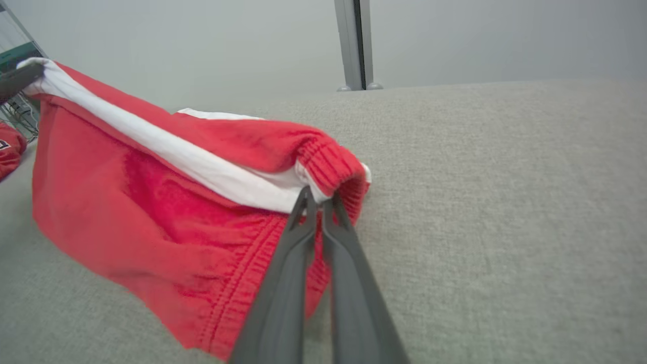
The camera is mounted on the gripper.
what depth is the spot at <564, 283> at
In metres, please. 0.103 metres
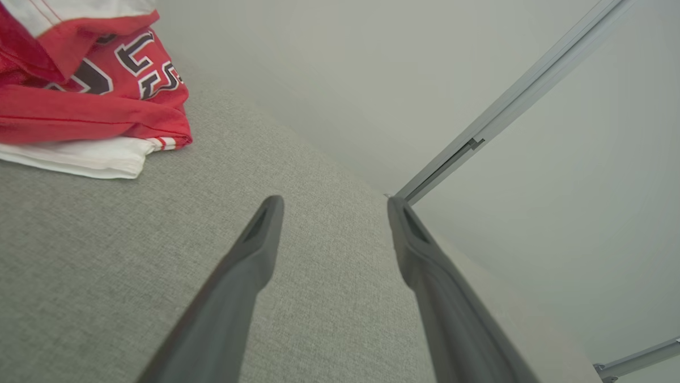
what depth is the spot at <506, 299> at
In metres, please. 0.469 metres
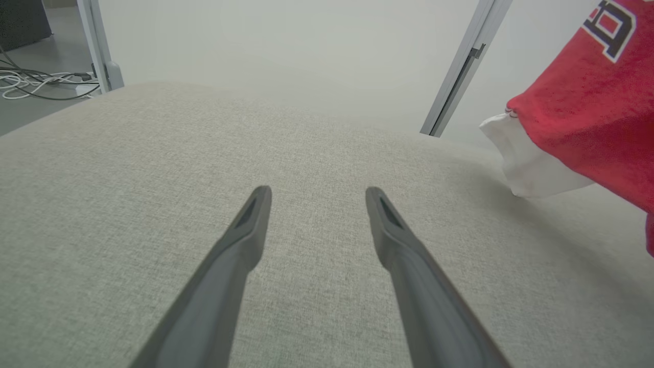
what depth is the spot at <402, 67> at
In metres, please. 0.637 metres
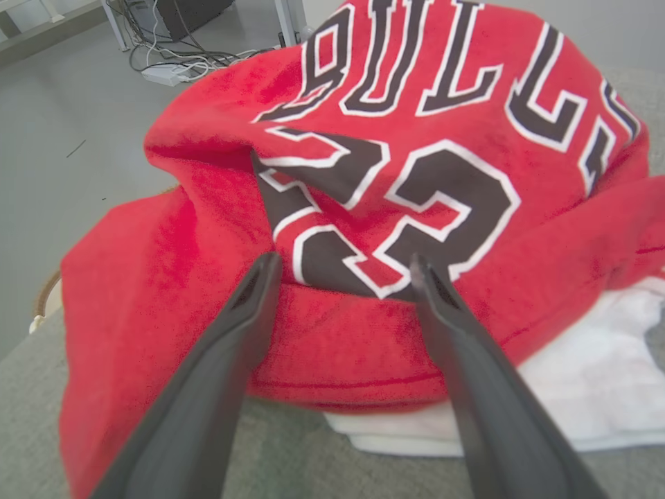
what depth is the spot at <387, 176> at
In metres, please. 0.103 metres
